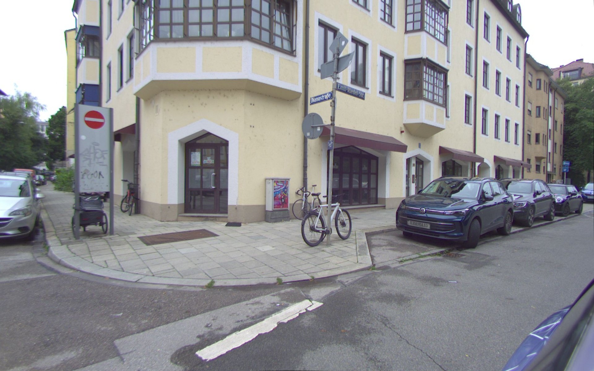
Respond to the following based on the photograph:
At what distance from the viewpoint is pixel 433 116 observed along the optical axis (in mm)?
15272

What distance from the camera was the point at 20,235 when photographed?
686cm

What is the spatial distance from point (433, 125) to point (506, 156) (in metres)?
12.9

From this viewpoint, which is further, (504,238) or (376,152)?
(376,152)

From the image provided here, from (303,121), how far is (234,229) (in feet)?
10.6

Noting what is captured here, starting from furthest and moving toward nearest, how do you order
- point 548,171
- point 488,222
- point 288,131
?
1. point 548,171
2. point 288,131
3. point 488,222

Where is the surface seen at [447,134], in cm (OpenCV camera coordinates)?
(915, -273, 1822)

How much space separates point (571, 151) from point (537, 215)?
169ft

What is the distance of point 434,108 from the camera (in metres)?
15.3

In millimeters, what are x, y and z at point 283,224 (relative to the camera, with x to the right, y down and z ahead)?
(-273, 1204, 9034)

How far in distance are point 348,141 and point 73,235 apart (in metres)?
8.48

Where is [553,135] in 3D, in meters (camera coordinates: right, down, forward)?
(32.23, -5.55, 38.07)

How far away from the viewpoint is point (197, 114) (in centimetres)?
920

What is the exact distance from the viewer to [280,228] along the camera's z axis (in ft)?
27.8

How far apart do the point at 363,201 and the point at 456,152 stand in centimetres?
654

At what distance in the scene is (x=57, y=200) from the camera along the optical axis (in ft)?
54.6

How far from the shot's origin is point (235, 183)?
912 centimetres

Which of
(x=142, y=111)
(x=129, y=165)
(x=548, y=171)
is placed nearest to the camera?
(x=142, y=111)

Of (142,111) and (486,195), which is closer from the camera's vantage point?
(486,195)

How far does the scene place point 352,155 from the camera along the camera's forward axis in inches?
514

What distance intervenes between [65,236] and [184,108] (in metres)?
4.46

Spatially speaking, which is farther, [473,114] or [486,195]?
[473,114]

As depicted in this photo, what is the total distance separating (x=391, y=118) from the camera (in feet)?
46.5
